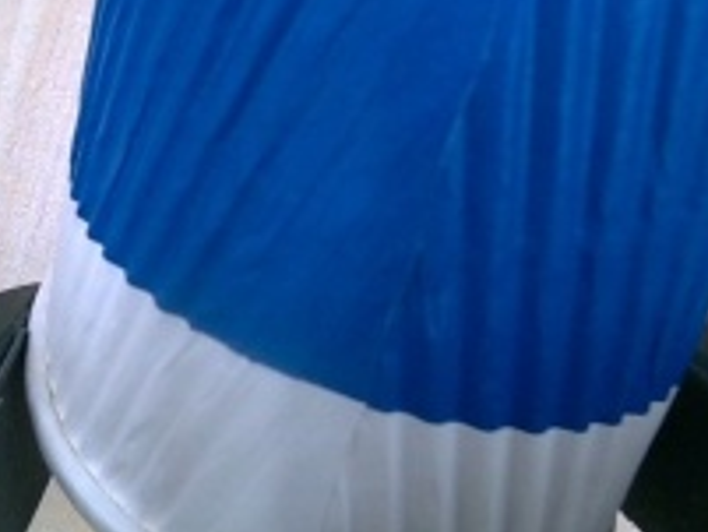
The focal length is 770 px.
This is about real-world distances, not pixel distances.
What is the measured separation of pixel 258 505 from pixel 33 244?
13.3 cm

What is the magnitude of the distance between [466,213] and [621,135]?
11mm

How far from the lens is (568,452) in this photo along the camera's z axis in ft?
0.208

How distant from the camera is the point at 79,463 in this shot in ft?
0.225

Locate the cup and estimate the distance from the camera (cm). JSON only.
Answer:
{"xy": [452, 177], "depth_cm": 5.0}

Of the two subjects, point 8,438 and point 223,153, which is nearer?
point 223,153

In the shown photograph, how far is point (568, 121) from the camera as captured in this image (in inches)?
1.96

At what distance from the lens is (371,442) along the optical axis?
58 millimetres

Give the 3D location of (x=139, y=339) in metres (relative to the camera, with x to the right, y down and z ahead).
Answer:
(-0.017, 0.006, 0.060)

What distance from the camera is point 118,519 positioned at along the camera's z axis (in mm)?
66

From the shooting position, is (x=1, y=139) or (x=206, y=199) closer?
(x=206, y=199)

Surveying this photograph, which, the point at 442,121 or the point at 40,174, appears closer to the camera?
the point at 442,121

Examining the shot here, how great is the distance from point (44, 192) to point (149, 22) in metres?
0.134

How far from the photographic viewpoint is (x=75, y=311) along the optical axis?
0.214 ft

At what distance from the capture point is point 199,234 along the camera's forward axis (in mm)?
55

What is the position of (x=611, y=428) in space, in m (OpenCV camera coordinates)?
(0.020, 0.013, 0.065)

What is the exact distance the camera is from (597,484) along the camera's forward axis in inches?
2.67
